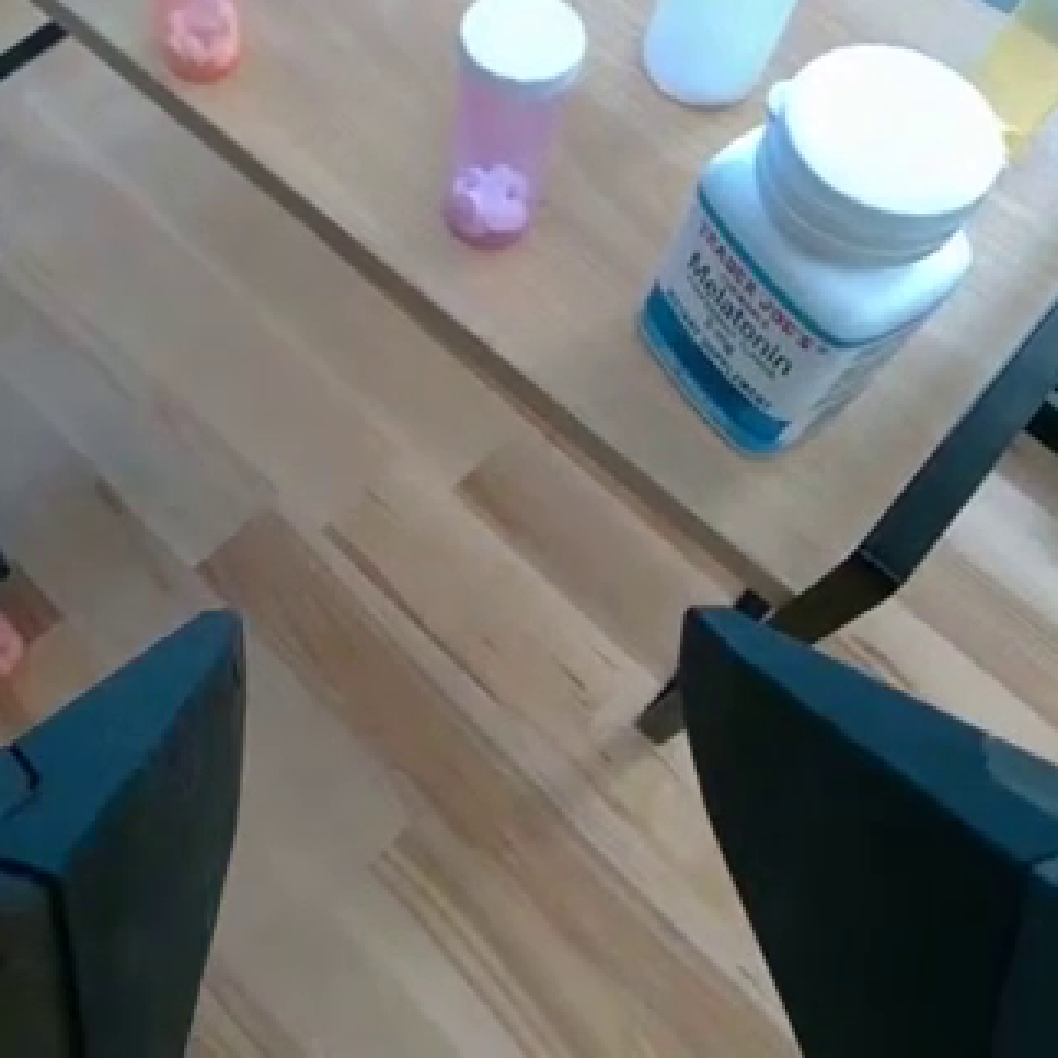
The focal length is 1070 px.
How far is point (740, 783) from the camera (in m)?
0.092
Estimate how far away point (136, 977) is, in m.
0.071
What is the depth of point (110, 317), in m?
0.434
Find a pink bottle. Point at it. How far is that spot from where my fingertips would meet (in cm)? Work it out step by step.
Where the fingertips would meet: pixel (482, 652), depth ≈ 10.9 cm
Pink bottle: pixel (524, 27), depth ≈ 22.3 cm
Forward = object depth - fingertip depth = 22.3 - 10.9 = 11.4 cm
Right of the fingertips ≈ 2.0 cm
Down from the fingertips ≈ -11.1 cm
Total distance = sqrt(forward^2 + right^2 + down^2) = sqrt(11.4^2 + 2.0^2 + (-11.1)^2) = 16.0 cm
